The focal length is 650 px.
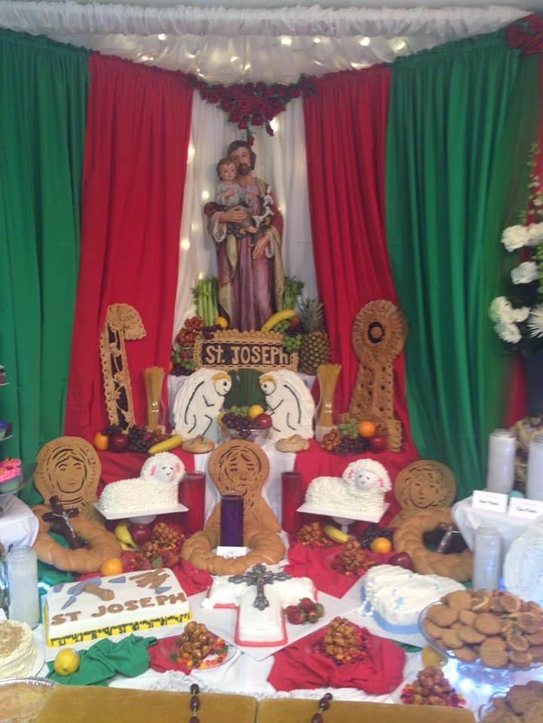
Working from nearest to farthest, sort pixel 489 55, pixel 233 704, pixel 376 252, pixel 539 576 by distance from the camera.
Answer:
pixel 233 704 → pixel 539 576 → pixel 489 55 → pixel 376 252

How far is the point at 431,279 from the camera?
3582mm

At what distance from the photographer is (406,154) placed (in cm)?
379

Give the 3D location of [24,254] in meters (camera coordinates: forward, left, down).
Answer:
(3.47, 1.32, -0.57)

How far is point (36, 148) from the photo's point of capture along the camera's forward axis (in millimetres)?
3549

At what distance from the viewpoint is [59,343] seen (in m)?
3.67

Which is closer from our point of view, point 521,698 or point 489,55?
point 521,698

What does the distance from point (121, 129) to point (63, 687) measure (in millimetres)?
3104

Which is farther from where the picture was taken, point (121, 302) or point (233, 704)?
point (121, 302)

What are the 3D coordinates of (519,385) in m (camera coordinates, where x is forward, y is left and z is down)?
(3.41, -1.30, 0.13)

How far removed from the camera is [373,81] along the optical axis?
3918 millimetres

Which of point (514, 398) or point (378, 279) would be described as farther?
point (378, 279)

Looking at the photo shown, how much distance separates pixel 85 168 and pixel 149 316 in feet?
3.22

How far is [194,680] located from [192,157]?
3.36 metres

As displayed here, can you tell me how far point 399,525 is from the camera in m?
3.35

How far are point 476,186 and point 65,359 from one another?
2.44 meters

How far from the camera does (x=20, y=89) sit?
3475 millimetres

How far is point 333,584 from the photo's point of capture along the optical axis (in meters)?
3.00

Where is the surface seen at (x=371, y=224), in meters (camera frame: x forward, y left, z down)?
(4.01, -0.62, -0.84)

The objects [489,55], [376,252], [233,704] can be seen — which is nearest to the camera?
[233,704]

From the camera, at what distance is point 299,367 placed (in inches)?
167

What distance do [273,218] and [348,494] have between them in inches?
77.2

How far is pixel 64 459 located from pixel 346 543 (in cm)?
154
